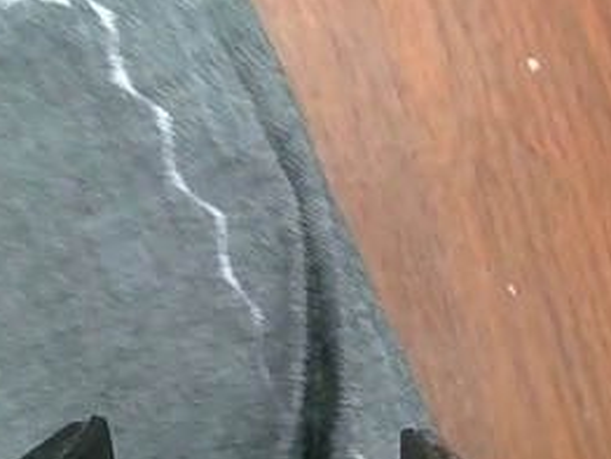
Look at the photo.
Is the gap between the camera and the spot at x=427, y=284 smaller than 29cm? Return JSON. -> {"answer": true}
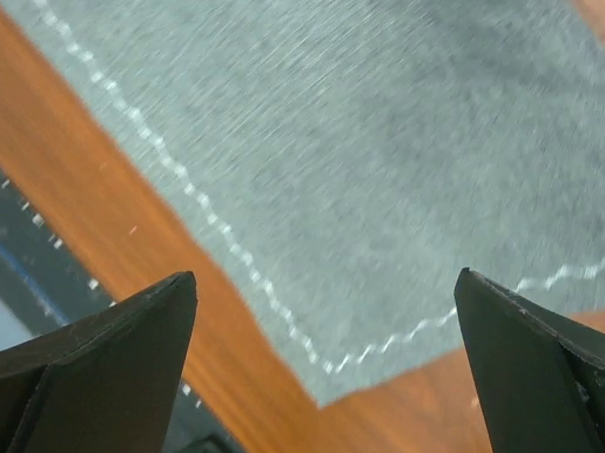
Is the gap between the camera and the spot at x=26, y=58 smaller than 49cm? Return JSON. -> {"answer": true}
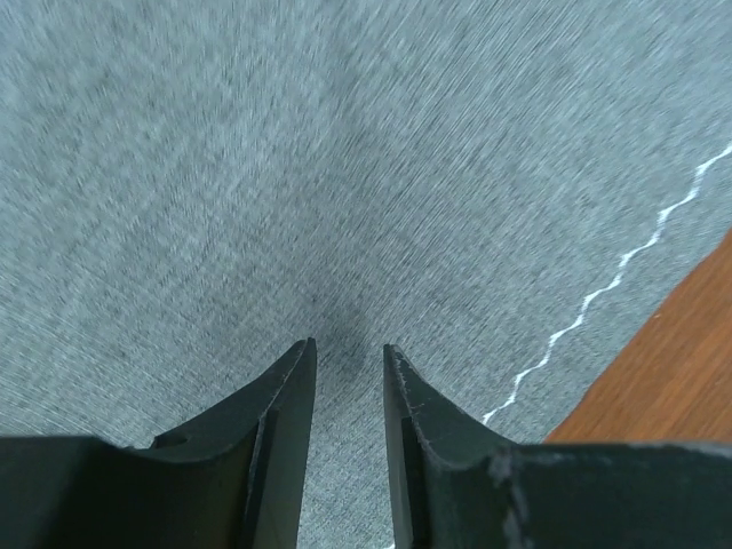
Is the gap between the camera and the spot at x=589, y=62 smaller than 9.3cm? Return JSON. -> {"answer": false}
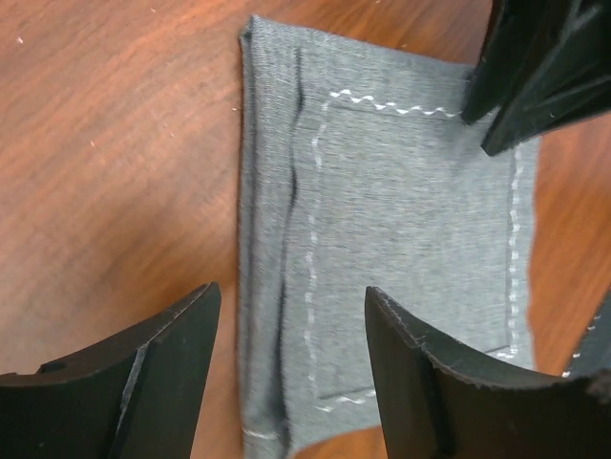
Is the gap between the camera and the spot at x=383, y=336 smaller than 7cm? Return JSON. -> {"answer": false}
